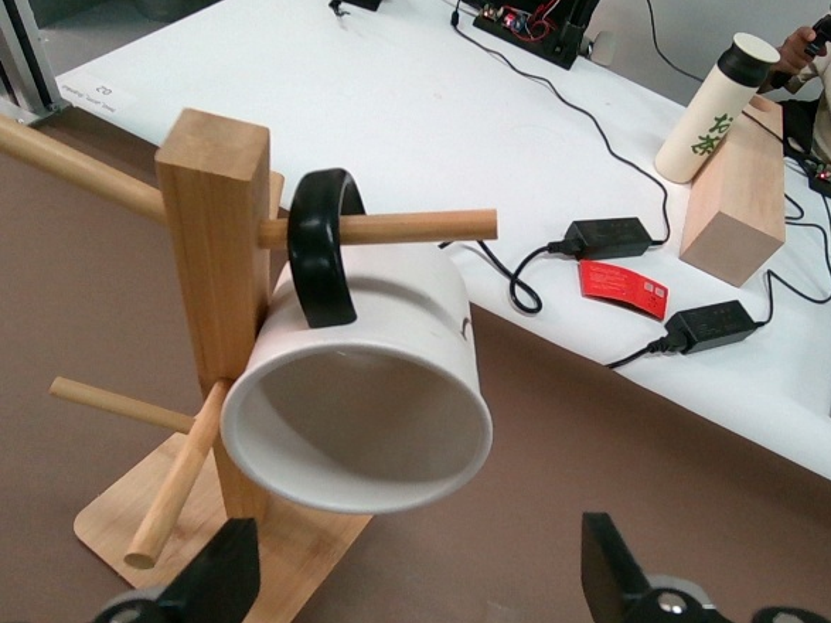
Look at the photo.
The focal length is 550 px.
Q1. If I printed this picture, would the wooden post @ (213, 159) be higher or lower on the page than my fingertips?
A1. Higher.

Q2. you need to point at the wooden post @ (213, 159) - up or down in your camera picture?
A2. Up.

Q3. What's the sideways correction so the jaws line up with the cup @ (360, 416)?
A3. Left by 33mm.

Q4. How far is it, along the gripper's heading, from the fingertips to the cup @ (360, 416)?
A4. Approximately 79mm.

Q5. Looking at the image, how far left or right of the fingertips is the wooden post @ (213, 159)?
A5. Left by 58mm.

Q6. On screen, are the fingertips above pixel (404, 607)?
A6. Yes.

